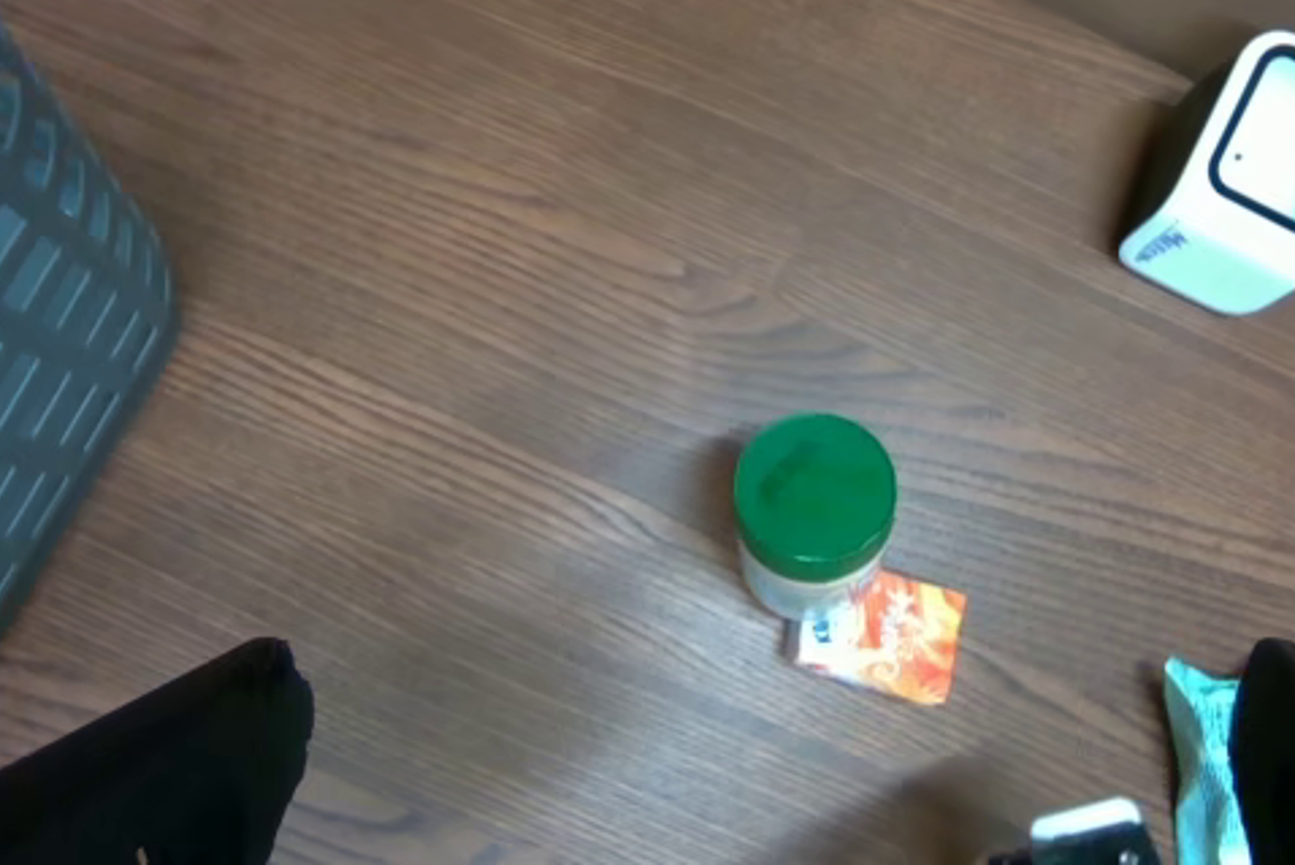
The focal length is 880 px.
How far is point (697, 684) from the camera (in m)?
0.41
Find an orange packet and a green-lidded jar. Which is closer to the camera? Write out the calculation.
Orange packet: pixel (881, 644), depth ≈ 40.4 cm
Green-lidded jar: pixel (816, 475), depth ≈ 35.5 cm
Comparison: 35.5 < 40.4
Closer to the camera: green-lidded jar
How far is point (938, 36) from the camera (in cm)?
52.1
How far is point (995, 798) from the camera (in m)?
0.42
